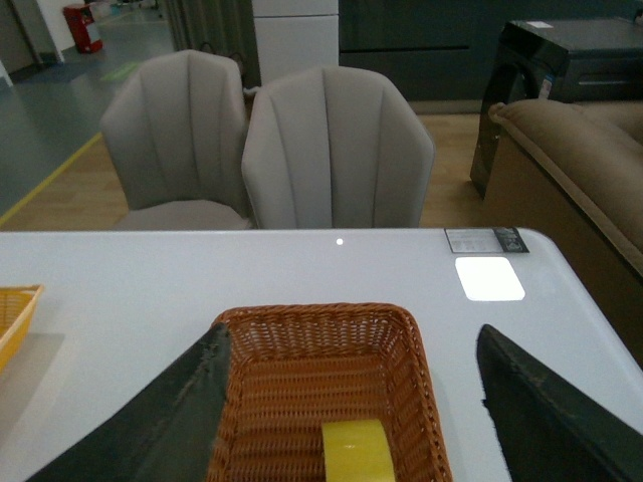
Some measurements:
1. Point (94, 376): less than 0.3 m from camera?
Nope.
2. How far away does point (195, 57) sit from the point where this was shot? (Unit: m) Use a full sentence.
Point (195, 57) has a depth from the camera of 1.059 m.
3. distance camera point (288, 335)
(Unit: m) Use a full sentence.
Point (288, 335) appears at a camera distance of 0.491 m.
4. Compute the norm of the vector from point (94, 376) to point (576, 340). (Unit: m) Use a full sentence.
Taking depth into account, point (94, 376) and point (576, 340) are 0.648 m apart.
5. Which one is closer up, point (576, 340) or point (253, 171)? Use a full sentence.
From the camera's viewpoint, the closer of point (576, 340) and point (253, 171) is point (576, 340).
